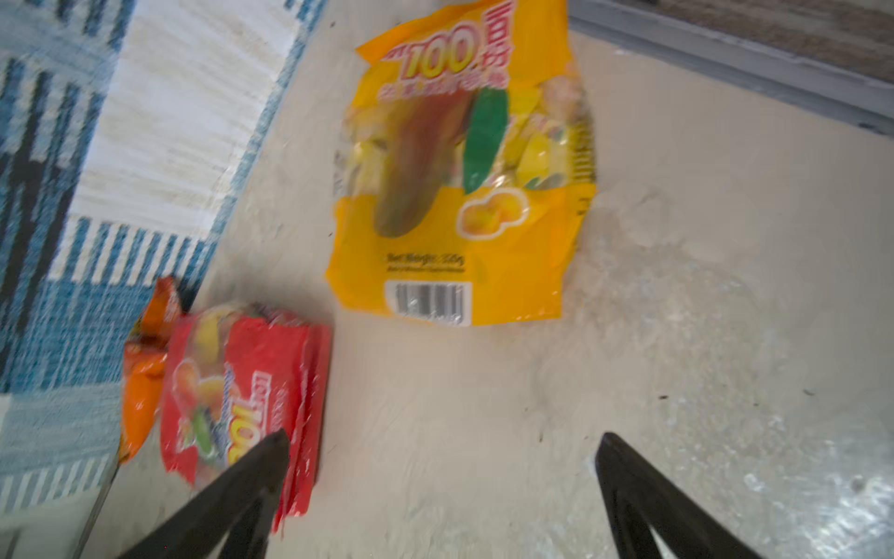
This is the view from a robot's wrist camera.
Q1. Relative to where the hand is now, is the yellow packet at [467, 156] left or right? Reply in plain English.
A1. To grasp the yellow packet at [467, 156], the jaws have to slide right.

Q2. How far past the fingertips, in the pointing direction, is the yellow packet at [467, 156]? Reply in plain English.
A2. The forward distance from the fingertips along the approach axis to the yellow packet at [467, 156] is 104 millimeters.

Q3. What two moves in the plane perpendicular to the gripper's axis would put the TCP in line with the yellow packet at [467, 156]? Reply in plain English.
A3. The alignment correction needed for the yellow packet at [467, 156] in the end effector's frame is 15 millimeters right and 67 millimeters up.

